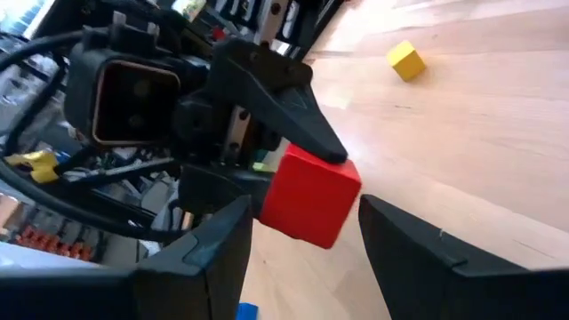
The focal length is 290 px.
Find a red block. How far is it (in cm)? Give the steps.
Position in the image: (315, 188)
Edge pixels: (274, 177), (348, 211)
Apparent size = √((348 − 274)² + (211 − 177)²) = 81 px
Real size ≈ 2.9 cm
Distance from the camera = focal length × real size / apparent size = 290 × 2.9 / 81 = 10.4 cm
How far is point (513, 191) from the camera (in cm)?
20.8
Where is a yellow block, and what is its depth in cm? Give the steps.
Position in the image: (405, 61)
Edge pixels: (396, 47), (416, 75)
Apparent size = √((416 − 396)² + (75 − 47)²) = 34 px
Real size ≈ 4.2 cm
Distance from the camera = focal length × real size / apparent size = 290 × 4.2 / 34 = 35.8 cm
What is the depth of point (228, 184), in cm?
15.0
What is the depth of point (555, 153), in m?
0.201
